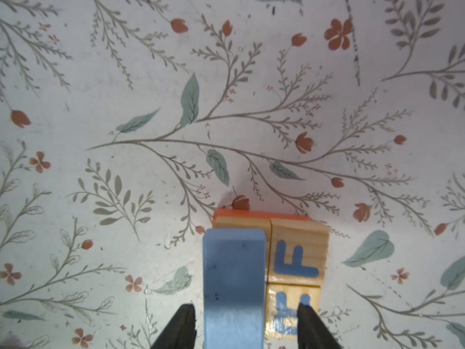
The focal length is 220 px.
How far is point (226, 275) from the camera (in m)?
0.102
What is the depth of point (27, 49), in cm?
13.1
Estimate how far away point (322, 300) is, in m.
0.151
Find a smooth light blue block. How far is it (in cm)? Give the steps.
Position in the image: (233, 246)
Endpoints: (204, 296), (264, 296)
Span in pixels = 264 - 204 = 60 px
Real span ≈ 2.8 cm
Distance = focal length * real span / span in pixels = 220 * 2.8 / 60 = 10.3 cm
